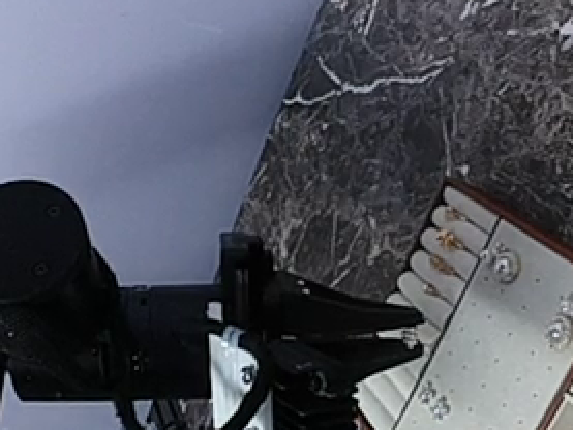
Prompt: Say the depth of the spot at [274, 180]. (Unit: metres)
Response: 0.699 m

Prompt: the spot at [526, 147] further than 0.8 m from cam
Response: No

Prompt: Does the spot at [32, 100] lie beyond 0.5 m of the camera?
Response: Yes

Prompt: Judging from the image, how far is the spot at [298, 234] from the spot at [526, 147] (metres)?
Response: 0.271 m

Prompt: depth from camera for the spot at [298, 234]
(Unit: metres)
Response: 0.616 m

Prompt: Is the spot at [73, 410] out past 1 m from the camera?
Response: No

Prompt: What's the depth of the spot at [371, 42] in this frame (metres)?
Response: 0.598 m

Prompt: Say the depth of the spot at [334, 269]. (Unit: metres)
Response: 0.541 m

